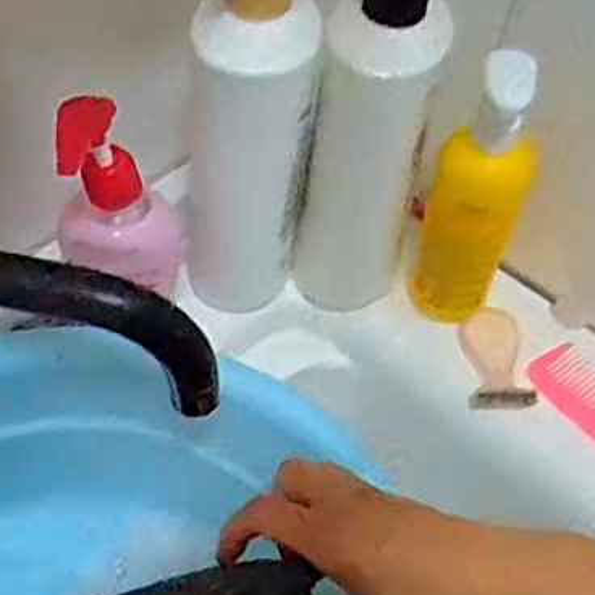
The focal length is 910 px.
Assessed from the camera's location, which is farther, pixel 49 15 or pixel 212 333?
pixel 212 333

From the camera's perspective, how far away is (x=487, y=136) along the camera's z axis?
53.8cm

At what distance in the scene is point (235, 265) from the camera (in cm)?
63.1

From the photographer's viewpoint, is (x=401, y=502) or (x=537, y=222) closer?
(x=401, y=502)

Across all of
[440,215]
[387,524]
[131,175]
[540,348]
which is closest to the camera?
[387,524]

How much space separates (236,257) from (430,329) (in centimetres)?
14.4

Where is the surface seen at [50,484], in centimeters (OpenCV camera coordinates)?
(-15.2, 11.5, 55.3)

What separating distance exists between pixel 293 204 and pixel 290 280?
9.1 centimetres

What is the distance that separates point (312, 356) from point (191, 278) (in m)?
0.10

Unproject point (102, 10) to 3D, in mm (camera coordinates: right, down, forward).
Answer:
(-128, -188, 596)

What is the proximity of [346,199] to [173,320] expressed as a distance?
23.7cm

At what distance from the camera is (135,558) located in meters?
0.56

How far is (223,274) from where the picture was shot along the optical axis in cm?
63.8

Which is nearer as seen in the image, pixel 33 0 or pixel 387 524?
pixel 387 524

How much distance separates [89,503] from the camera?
558mm

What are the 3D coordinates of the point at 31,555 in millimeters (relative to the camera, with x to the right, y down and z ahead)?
(-162, 157, 542)

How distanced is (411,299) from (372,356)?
48 mm

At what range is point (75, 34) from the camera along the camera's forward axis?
0.60 meters

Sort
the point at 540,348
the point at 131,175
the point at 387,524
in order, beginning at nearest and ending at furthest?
the point at 387,524, the point at 131,175, the point at 540,348

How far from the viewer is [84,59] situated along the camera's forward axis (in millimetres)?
603

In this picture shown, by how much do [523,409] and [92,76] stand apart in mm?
361

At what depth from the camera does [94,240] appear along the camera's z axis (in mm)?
525

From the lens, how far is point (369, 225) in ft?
1.98
